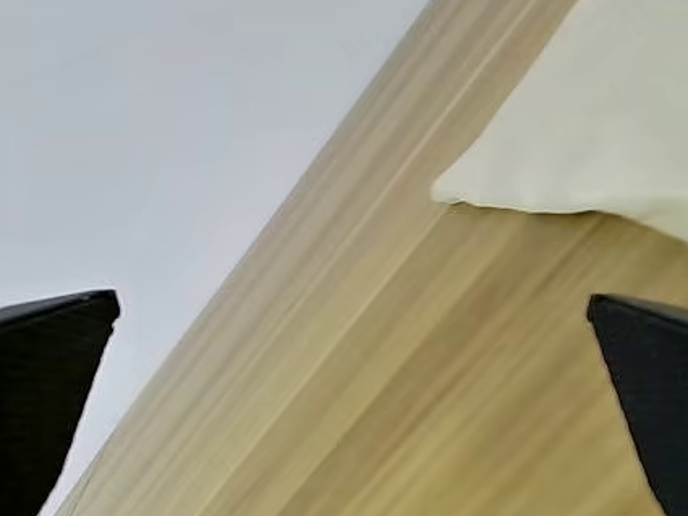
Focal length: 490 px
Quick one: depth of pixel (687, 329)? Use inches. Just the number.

2.7

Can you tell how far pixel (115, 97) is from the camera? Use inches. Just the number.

21.6

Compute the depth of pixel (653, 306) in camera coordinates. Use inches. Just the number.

3.2

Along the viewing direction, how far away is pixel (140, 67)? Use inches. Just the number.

21.4

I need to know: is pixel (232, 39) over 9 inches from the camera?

yes

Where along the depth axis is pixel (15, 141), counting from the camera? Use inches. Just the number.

21.3

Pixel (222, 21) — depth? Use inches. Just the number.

21.5

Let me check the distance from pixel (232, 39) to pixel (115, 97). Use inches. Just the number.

5.8

